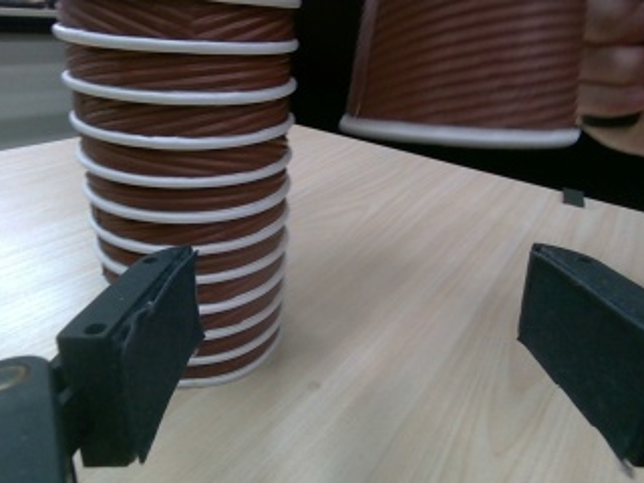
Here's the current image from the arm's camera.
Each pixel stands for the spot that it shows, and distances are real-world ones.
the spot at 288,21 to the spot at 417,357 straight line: 0.17m
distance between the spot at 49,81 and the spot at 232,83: 1.59m
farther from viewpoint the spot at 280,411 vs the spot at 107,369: the spot at 280,411
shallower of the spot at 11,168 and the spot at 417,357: the spot at 417,357
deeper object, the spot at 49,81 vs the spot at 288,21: the spot at 49,81
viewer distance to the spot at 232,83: 0.15m
